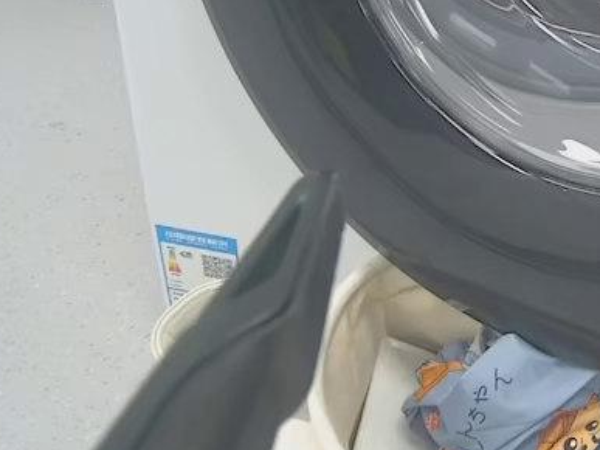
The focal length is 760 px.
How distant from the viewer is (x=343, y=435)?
1.695 ft

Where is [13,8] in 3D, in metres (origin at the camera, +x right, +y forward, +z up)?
(-0.440, 1.328, 0.343)

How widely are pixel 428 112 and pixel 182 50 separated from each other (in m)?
0.18

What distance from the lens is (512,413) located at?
0.43 meters

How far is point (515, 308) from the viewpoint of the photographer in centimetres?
44.7

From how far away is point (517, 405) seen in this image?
0.43 metres

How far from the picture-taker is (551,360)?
43.5 centimetres

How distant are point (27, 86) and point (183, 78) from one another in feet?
2.14

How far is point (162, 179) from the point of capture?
0.64 meters

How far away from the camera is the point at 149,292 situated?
832mm

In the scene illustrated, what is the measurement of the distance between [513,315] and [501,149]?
0.345ft

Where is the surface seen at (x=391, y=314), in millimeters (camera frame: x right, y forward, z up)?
(68, 575, -66)

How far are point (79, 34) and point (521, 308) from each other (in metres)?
0.99

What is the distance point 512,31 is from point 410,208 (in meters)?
0.13

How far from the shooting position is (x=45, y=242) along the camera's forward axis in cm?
90.9

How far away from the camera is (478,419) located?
446 millimetres

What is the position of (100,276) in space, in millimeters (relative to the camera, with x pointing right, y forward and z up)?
(-190, 864, -49)

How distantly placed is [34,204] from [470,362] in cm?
63.2
